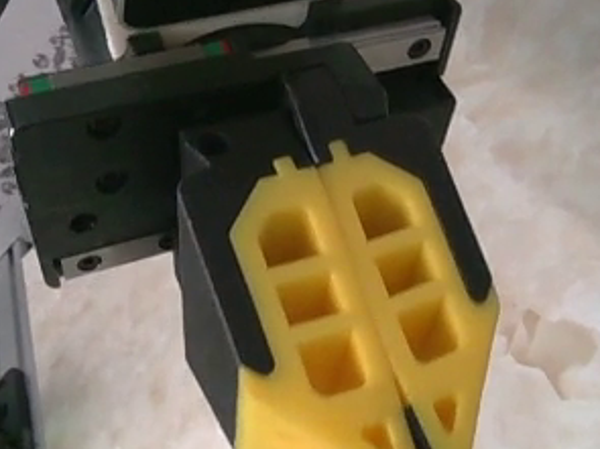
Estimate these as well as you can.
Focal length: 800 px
Let me check the distance from the spot at pixel (39, 417) to the spot at pixel (139, 41). Use millimetres. Tell me briefly. Around 465 millimetres, point to point.
Is the spot at pixel (251, 82) at a shallower depth than the spot at pixel (39, 417)? yes
depth of the spot at pixel (598, 139)
Use millimetres. Tell me briefly. Maybe 361 millimetres.
How far away does the spot at pixel (129, 129) sit from the point where this was shot? Use millimetres. Answer in a sentence. It's 150 millimetres away.
does the spot at pixel (139, 41) sit further than 350 millimetres away from the lens no
Could you check if the spot at pixel (322, 380) is closer to the camera than 310 millimetres? yes
how far is it the spot at pixel (568, 126) to the spot at pixel (598, 139)
Use millimetres. Tell me briefly. Close to 20 millimetres.
What's the depth of the spot at pixel (568, 126) in this frame? Use millimetres. Tell me briefly. Close to 378 millimetres.
